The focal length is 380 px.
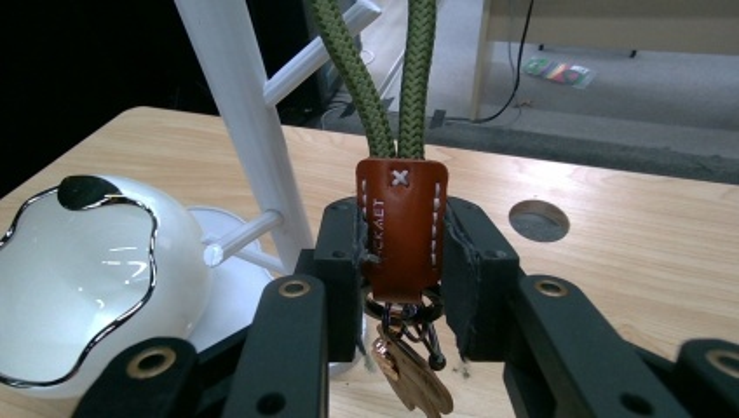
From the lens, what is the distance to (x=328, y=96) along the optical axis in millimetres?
1687

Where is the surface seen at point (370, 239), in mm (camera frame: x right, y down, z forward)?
(0, 7, 86)

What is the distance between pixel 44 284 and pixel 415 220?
11.62 inches

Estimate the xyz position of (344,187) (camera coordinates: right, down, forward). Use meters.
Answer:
(-0.025, -0.021, 0.381)

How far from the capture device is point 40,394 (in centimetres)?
19.6

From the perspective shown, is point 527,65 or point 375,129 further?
point 527,65

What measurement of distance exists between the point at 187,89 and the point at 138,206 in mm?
1364

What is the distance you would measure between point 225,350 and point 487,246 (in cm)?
5.1

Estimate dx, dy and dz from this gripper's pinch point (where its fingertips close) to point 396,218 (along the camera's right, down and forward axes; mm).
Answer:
(-3, -4, -28)

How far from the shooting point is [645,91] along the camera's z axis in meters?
1.633

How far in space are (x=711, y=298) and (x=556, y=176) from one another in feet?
0.490

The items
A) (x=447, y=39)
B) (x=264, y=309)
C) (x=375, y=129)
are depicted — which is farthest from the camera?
(x=447, y=39)

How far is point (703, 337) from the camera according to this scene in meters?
0.248

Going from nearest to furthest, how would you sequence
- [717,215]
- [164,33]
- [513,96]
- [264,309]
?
[264,309], [717,215], [164,33], [513,96]

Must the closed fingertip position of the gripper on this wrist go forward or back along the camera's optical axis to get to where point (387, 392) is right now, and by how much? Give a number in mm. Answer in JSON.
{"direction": "forward", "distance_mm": 129}

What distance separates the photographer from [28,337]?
0.785 ft

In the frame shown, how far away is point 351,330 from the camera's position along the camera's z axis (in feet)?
0.246

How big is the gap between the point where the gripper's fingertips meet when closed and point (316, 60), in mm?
65

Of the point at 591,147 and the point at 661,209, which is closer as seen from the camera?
the point at 661,209

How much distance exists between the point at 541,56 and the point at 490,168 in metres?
1.857

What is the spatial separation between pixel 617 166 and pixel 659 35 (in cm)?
42.5

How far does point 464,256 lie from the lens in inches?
2.93

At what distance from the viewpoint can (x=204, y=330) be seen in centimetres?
26.8

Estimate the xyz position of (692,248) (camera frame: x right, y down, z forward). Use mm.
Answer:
(254, 31, 295)

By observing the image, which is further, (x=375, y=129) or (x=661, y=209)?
(x=661, y=209)

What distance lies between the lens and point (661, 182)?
348 mm

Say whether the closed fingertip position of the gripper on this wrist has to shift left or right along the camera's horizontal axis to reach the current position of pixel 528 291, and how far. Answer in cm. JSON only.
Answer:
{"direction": "right", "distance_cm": 1.9}
